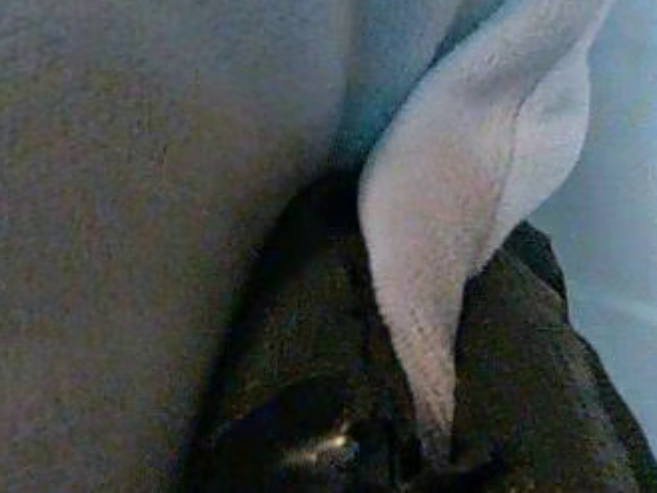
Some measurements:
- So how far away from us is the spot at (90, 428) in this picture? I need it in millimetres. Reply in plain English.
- The distance between the lens and the spot at (90, 428) is 62 mm.
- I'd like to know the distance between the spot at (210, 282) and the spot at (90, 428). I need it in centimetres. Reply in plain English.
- The real-world distance between the spot at (210, 282) and the spot at (90, 428) is approximately 1.5 cm.
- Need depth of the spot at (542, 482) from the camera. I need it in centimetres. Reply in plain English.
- The z-distance from the camera to the spot at (542, 482) is 5.9 cm.
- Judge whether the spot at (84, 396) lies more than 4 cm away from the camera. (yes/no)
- yes
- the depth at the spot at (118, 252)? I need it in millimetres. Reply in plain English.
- Relative to the camera, the spot at (118, 252) sits at a depth of 62 mm.
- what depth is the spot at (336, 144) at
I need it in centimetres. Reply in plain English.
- In camera coordinates, the spot at (336, 144) has a depth of 7.9 cm.
